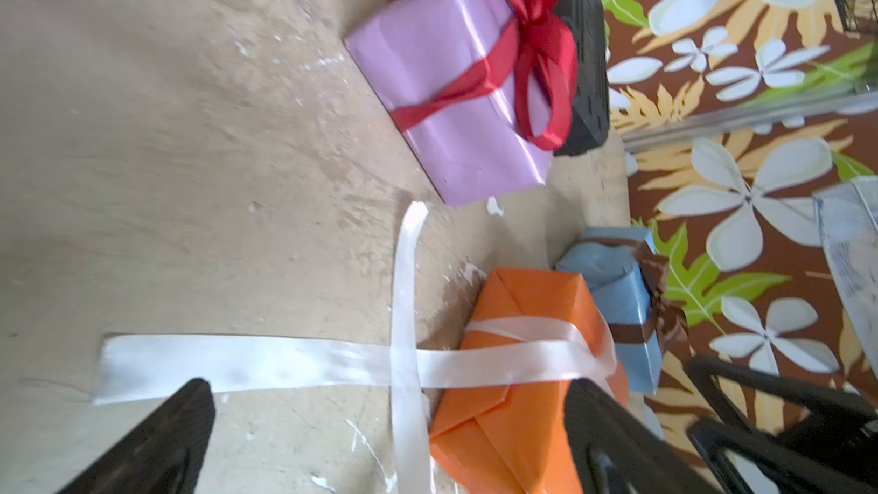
To keep clear of the white ribbon near (147, 366), should the operator jog the gripper to the left or right, as seen in the camera image?
Answer: Right
To make more packing room between the gripper and the white ribbon near (147, 366), which direction should the white ribbon near (147, 366) be pushed, as seen from the camera, left or right?
Answer: Left
